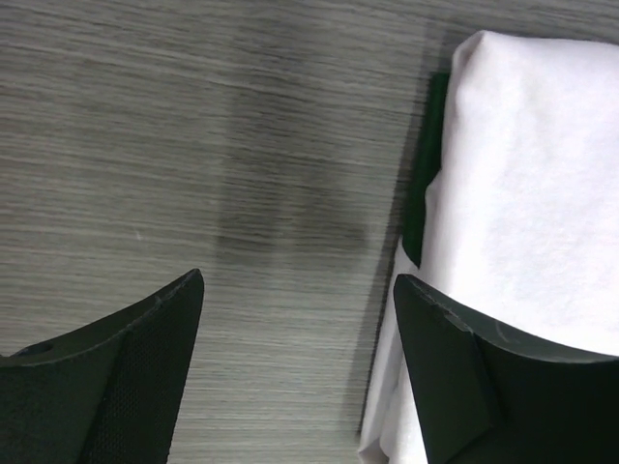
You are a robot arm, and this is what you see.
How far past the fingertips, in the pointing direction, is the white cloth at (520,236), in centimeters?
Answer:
about 1.3 centimeters
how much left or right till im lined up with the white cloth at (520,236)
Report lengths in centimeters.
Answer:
right by 8.7 centimeters
